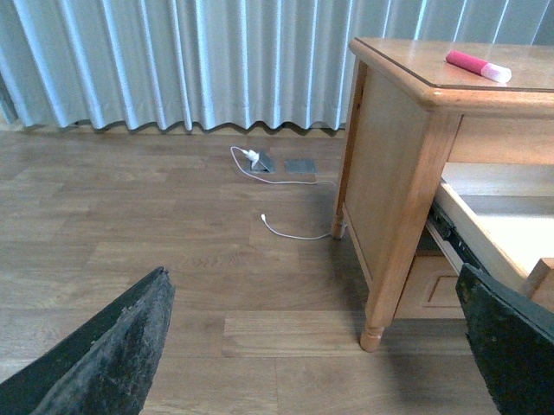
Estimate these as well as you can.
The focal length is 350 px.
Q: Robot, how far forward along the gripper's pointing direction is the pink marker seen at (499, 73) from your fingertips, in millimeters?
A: 342 mm
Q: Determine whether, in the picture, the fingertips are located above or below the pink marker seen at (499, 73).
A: Below
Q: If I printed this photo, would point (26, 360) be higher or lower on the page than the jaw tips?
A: Lower
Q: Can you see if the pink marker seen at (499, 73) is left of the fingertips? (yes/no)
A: No
